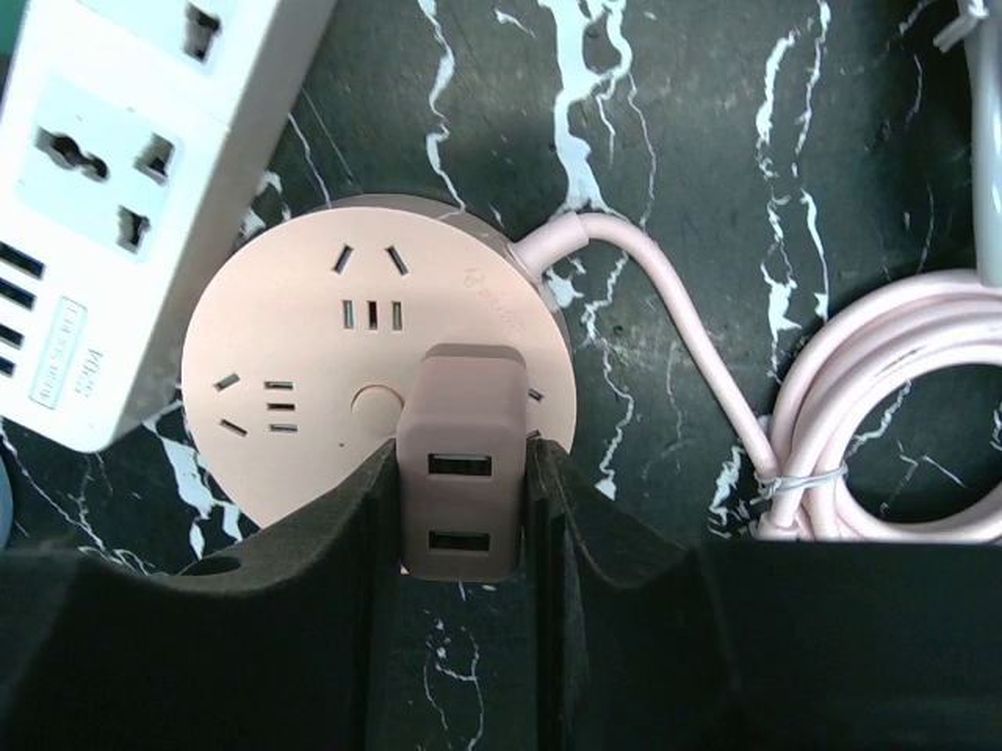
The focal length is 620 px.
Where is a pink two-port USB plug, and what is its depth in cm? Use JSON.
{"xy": [459, 485], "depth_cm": 12.9}
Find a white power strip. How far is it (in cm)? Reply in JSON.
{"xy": [127, 204], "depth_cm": 14.8}
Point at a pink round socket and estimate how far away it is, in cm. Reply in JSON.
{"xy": [298, 391], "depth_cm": 16.9}
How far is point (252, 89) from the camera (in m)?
0.142
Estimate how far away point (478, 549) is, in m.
0.137
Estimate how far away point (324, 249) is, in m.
0.154
